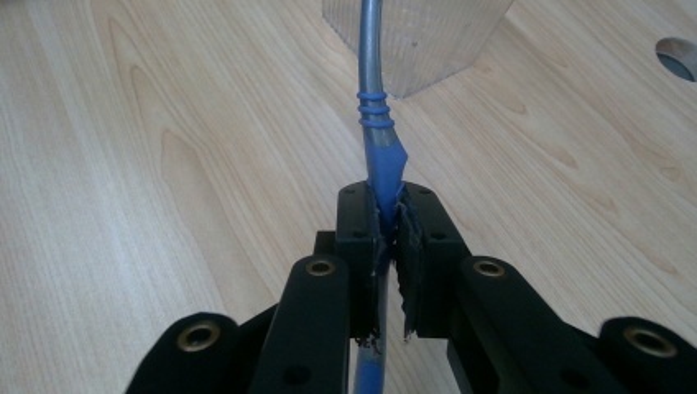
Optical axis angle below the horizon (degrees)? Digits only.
65
